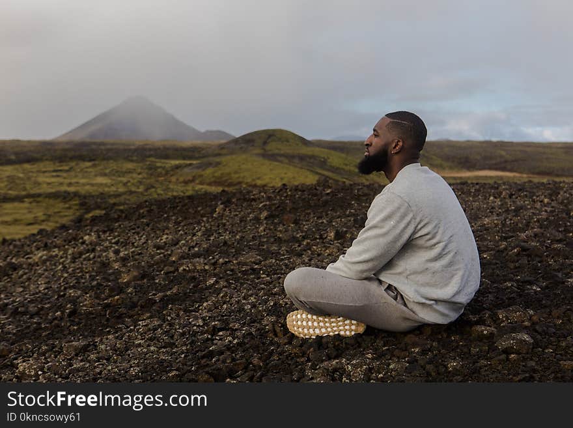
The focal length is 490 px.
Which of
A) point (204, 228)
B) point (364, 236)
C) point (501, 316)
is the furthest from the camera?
point (204, 228)

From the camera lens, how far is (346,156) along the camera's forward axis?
3769cm

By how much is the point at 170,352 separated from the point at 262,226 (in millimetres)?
4825

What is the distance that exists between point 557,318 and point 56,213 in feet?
51.3

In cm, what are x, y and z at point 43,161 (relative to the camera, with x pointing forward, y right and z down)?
(4425, -2185, -469)

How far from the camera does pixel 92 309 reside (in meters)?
6.75

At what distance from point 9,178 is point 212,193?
2102 centimetres

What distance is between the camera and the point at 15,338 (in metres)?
6.16

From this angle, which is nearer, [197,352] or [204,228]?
[197,352]

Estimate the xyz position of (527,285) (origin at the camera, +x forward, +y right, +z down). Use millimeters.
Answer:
(5348, 2619, 780)

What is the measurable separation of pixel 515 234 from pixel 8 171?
3547cm

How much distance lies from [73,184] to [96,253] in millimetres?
17329

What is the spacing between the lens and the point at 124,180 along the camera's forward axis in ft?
88.8

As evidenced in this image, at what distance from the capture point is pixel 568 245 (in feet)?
21.6

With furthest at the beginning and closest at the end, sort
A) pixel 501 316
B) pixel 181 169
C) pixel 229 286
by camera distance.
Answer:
pixel 181 169, pixel 229 286, pixel 501 316

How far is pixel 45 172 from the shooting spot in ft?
108

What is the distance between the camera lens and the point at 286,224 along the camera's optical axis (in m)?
9.53

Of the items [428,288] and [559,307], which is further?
[559,307]

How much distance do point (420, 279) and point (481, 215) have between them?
234 inches

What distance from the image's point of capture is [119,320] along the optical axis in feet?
20.2

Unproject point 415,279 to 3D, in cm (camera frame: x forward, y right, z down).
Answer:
(378, 99, 51)

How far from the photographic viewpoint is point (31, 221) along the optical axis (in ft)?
49.4

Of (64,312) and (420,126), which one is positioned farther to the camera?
(64,312)
